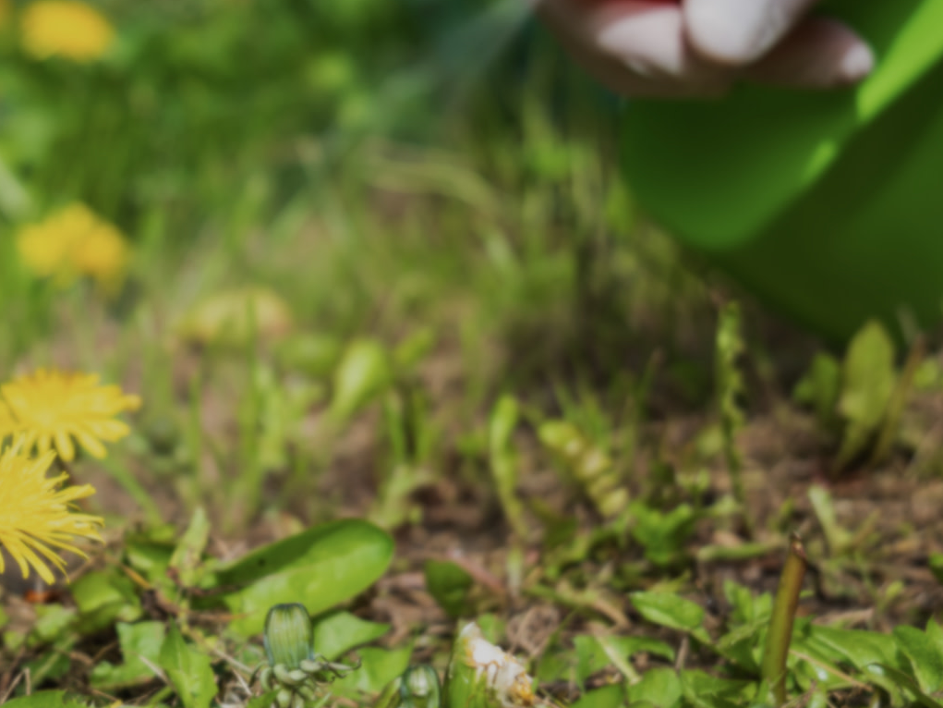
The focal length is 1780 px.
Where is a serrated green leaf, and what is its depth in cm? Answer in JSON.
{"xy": [306, 571], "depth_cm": 33.2}
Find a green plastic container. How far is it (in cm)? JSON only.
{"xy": [900, 130], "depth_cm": 35.9}
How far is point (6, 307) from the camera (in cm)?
48.3
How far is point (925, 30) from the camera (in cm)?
35.0
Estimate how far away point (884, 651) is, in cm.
30.2
